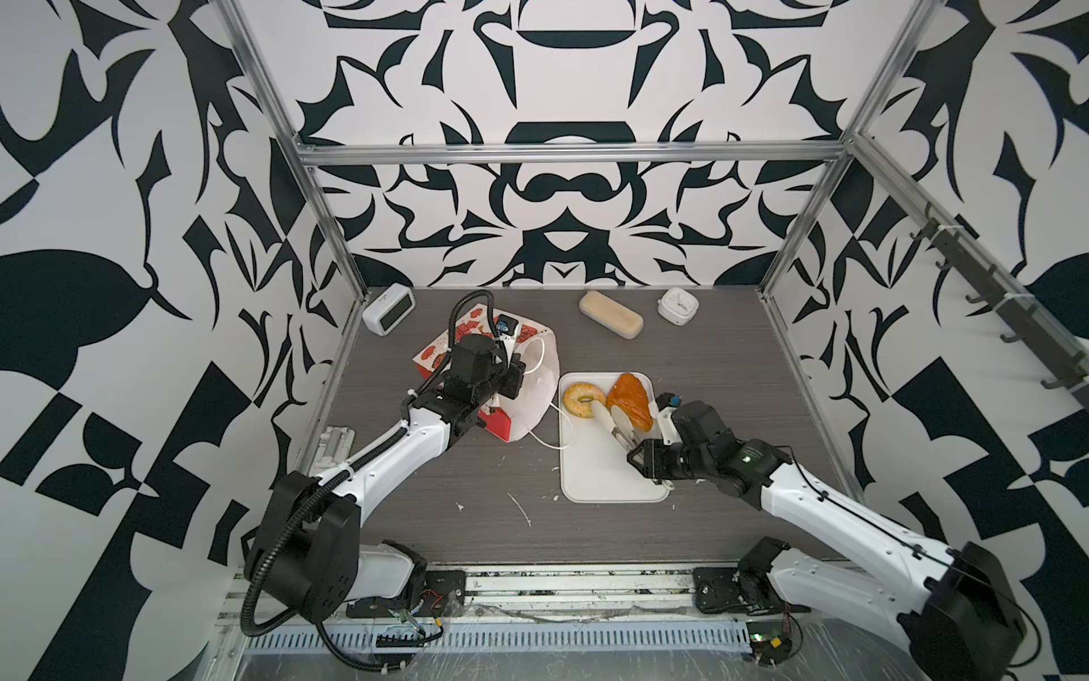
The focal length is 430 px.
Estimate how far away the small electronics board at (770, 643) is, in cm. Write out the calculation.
Opposite edges: (748, 643), (793, 643)
Real size ≈ 7.0 cm
Apparent size = 793 − 748 = 45 px
Distance = focal length × real size ÷ apparent size = 430 × 7.0 ÷ 45 = 66.9 cm
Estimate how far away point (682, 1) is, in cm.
76.0
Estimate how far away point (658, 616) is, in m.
0.730
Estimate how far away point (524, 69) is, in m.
0.837
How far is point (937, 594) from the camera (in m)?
0.406
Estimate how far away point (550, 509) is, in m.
0.854
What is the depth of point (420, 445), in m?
0.551
